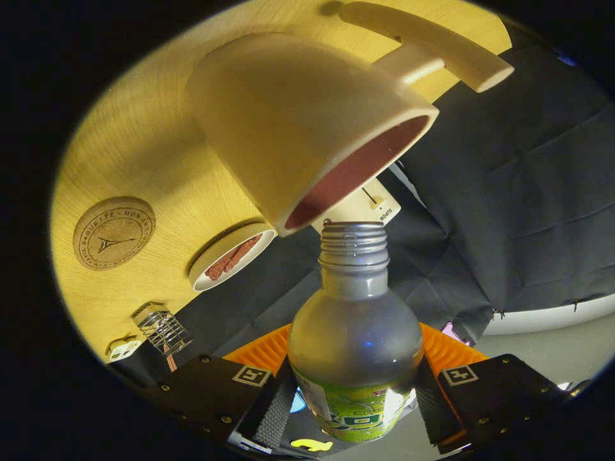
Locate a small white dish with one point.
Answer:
(231, 256)

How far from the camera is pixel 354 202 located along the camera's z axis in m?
0.395

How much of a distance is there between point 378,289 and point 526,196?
3.306ft

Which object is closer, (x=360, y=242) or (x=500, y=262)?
(x=360, y=242)

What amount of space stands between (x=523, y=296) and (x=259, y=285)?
1.546 metres

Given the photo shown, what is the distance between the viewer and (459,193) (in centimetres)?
77.0

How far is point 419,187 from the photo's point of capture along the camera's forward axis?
0.907 m

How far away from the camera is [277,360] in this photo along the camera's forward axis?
86mm

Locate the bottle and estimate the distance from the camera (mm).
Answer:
(354,339), 69 mm

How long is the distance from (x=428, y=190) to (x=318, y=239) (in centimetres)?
61.6

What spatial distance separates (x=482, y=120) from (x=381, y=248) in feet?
3.002

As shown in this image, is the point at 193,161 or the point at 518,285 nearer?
the point at 193,161

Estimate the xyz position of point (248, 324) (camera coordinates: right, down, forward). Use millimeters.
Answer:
(-207, 338, 596)

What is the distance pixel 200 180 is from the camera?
182 mm

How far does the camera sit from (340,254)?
8.1cm

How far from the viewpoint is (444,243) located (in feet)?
3.038

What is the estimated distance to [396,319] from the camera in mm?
75

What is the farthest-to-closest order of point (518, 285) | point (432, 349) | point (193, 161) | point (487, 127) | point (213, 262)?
1. point (518, 285)
2. point (487, 127)
3. point (213, 262)
4. point (193, 161)
5. point (432, 349)

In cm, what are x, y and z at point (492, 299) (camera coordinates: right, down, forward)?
(120.6, 54.2, 92.3)

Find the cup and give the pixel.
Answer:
(296, 121)
